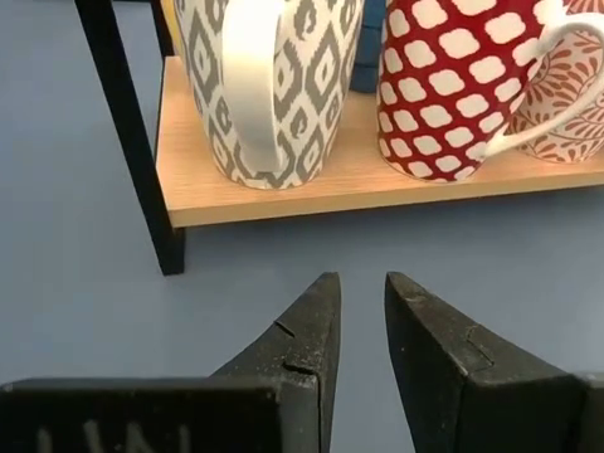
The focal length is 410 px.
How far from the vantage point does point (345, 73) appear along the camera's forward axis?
18.5cm

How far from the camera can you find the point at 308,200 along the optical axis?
0.727 ft

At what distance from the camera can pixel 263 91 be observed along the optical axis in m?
0.15

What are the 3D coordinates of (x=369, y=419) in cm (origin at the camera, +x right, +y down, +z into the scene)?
(2.9, 8.4, 17.5)

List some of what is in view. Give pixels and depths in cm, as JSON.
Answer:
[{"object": "wooden shelf", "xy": [308, 199], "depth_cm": 22.1}]

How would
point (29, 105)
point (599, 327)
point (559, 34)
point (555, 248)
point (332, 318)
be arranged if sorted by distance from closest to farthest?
point (332, 318) → point (559, 34) → point (599, 327) → point (555, 248) → point (29, 105)

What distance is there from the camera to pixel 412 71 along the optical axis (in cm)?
19.4

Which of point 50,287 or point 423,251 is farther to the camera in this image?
point 423,251

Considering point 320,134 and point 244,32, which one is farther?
point 320,134

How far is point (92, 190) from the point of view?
284 millimetres

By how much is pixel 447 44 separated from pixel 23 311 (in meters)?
0.24

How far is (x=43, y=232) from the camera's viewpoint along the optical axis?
0.829 feet

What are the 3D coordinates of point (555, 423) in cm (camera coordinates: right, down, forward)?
(2.7, 2.1, 4.1)

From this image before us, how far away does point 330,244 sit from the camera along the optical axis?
25.4 centimetres

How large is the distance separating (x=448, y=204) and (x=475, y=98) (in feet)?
0.37

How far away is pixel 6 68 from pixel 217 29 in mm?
371

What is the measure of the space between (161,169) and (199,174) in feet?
0.07

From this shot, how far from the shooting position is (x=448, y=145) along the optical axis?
0.21m
